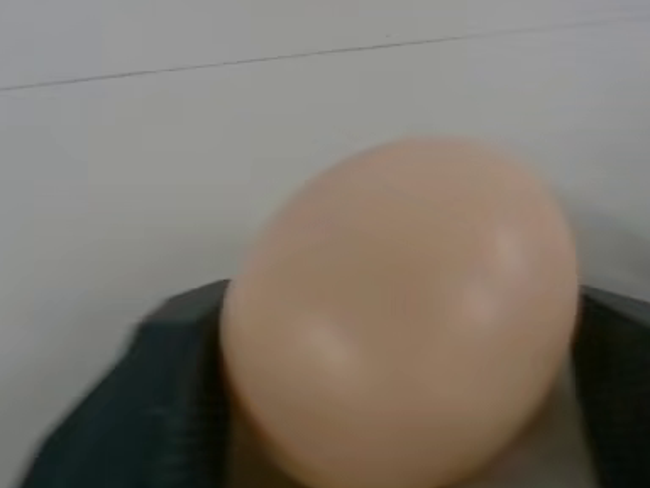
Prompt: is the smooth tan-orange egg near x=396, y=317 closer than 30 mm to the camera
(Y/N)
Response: N

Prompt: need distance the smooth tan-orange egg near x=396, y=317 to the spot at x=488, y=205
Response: The vector from the smooth tan-orange egg near x=396, y=317 to the spot at x=488, y=205 has a length of 19 mm.

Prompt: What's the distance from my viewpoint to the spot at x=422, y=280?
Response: The depth of the spot at x=422, y=280 is 74 mm.

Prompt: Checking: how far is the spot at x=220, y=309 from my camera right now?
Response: The spot at x=220, y=309 lies at roughly 86 mm from the camera.

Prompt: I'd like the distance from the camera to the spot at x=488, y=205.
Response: Judging by eye, the spot at x=488, y=205 is 79 mm from the camera.

